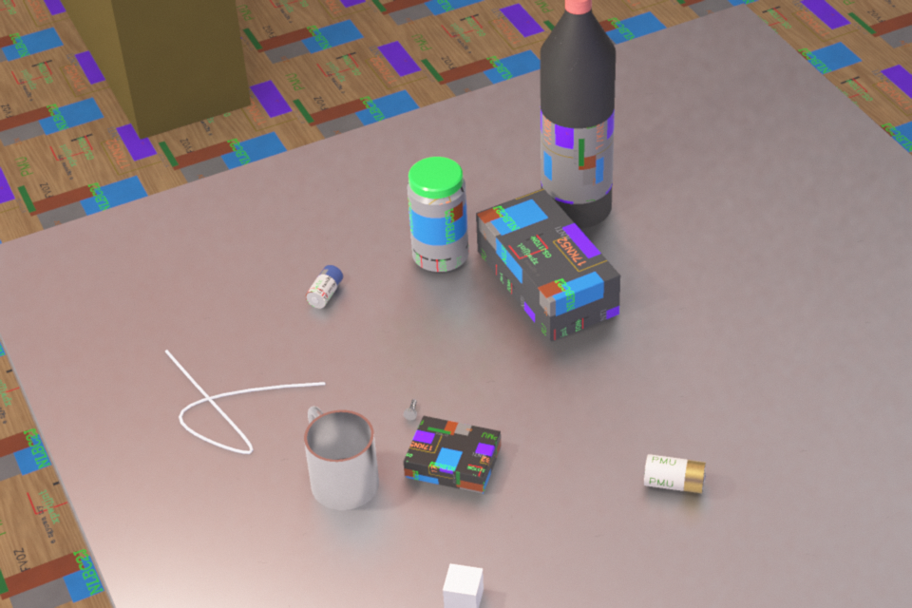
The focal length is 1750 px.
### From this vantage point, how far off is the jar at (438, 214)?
~6.7 ft

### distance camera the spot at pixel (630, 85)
~7.7 ft

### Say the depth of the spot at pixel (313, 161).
~7.4 ft

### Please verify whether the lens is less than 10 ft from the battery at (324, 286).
Yep

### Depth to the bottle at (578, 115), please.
~6.7 ft

